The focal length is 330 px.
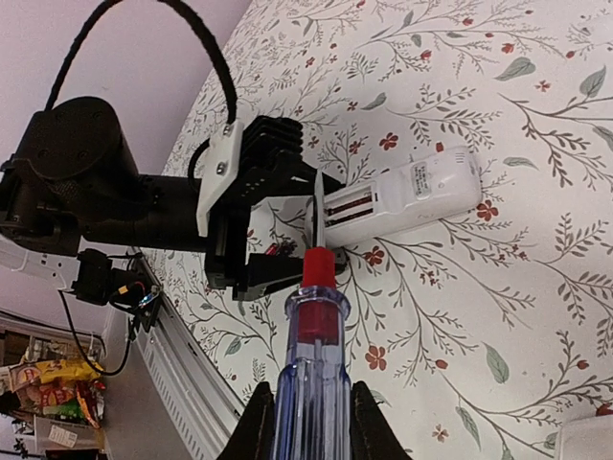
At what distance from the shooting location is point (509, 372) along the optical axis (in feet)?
0.48

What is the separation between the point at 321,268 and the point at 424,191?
109 millimetres

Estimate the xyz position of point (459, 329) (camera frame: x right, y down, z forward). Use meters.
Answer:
(0.091, 0.061, 0.177)

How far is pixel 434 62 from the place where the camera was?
0.24 metres

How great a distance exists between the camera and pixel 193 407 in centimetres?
33.9

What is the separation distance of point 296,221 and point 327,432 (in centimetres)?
24.9

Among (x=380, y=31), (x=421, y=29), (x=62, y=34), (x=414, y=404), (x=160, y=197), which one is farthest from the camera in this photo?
(x=62, y=34)

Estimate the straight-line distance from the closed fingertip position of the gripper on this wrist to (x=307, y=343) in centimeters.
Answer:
1.7

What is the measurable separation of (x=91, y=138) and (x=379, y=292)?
8.17 inches

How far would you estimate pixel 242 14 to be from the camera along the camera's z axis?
0.71m

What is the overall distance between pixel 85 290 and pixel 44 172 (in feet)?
1.31

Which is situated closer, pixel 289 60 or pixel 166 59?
pixel 289 60

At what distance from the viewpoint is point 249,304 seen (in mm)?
322

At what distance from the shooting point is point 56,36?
46.6 centimetres

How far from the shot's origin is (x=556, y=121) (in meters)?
0.16

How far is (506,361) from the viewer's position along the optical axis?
0.15 metres

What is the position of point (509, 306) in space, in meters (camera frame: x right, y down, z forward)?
(0.115, 0.045, 0.160)

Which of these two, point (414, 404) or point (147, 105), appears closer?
point (414, 404)

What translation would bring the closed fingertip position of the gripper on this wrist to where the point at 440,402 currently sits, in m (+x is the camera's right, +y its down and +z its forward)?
(0.079, 0.054, 0.076)

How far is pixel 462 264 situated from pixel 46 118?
0.880ft

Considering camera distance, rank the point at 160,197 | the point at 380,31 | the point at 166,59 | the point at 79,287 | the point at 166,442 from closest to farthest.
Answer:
the point at 160,197, the point at 380,31, the point at 166,442, the point at 79,287, the point at 166,59

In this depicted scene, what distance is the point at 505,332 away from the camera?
0.16 metres

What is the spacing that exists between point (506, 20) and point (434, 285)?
0.23 metres

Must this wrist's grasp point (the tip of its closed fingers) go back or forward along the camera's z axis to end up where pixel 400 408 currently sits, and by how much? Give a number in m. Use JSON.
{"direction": "forward", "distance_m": 0.092}

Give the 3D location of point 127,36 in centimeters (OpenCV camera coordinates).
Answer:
(-40.3, -42.8, 56.8)

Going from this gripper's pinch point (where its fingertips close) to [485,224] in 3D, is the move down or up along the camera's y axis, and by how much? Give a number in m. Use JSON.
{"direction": "up", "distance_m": 0.055}

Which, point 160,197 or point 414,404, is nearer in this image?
point 414,404
